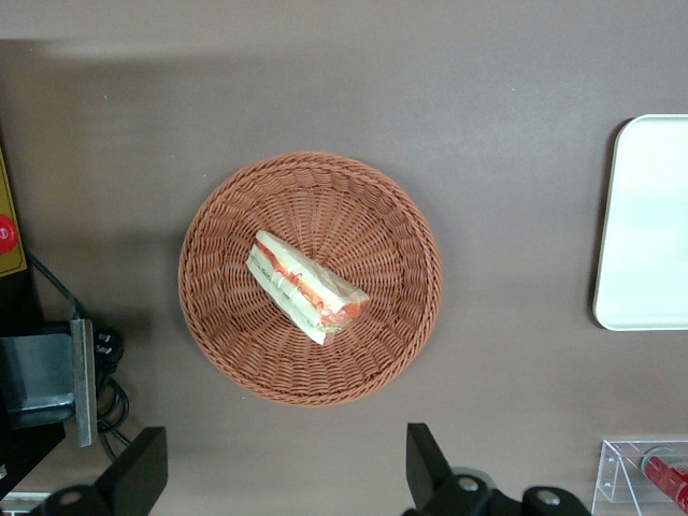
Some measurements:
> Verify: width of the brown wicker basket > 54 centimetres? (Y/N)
N
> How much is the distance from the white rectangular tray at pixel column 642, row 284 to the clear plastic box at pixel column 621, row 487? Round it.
30 centimetres
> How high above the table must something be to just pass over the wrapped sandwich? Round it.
13 centimetres
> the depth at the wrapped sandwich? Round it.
40 centimetres
